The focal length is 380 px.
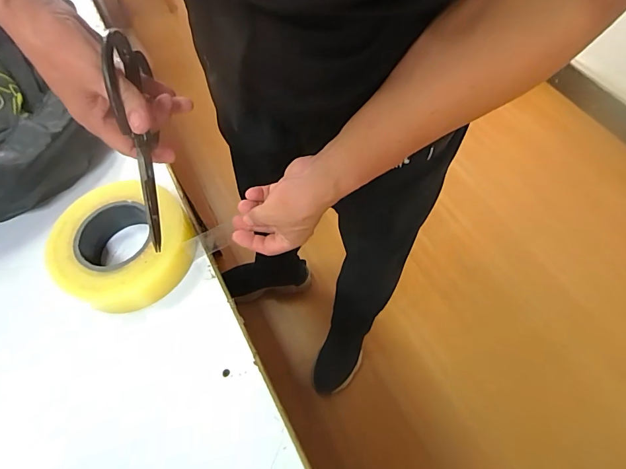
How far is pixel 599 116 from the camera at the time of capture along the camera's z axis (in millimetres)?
1451

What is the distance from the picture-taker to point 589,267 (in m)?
1.168

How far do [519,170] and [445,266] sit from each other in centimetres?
61.2

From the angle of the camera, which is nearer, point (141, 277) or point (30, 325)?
point (141, 277)

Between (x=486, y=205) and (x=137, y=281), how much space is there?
127.7cm

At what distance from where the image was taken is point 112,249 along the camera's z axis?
0.458 meters

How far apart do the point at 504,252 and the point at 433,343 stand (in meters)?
0.431

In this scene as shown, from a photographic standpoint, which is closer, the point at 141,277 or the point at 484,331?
the point at 141,277

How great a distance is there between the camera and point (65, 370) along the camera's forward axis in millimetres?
842

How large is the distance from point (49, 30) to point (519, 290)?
121.3 centimetres

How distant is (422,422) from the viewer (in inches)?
35.72

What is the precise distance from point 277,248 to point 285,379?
0.719 m

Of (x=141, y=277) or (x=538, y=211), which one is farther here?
(x=538, y=211)

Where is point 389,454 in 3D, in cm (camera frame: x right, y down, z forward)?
(17.8, 50.8, 87.8)

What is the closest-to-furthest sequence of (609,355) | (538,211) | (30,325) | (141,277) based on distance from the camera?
(141,277), (30,325), (609,355), (538,211)

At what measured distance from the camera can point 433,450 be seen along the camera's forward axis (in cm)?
86.3

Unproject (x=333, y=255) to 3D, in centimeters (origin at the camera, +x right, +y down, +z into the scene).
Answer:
(6.2, 6.3, 113.6)

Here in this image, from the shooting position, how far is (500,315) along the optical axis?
107.7 cm

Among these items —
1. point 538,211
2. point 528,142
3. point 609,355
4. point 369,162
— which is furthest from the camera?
point 528,142

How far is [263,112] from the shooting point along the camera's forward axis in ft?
1.349

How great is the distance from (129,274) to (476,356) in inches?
36.05

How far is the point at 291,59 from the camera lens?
318 millimetres

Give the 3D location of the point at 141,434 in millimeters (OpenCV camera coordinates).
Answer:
(-399, 467, 900)
